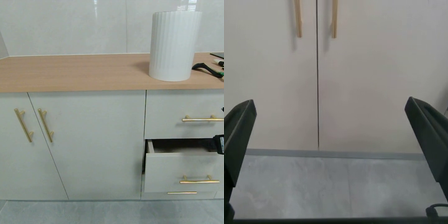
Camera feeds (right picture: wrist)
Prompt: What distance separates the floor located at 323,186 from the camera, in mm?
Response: approximately 774 millimeters

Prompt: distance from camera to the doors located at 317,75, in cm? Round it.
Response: approximately 57 centimeters

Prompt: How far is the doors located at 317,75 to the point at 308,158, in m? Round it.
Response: approximately 0.44 meters

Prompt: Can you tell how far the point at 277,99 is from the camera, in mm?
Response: approximately 615 millimeters

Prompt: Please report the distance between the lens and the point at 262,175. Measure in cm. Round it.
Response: approximately 79 centimeters

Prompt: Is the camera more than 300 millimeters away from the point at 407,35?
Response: yes

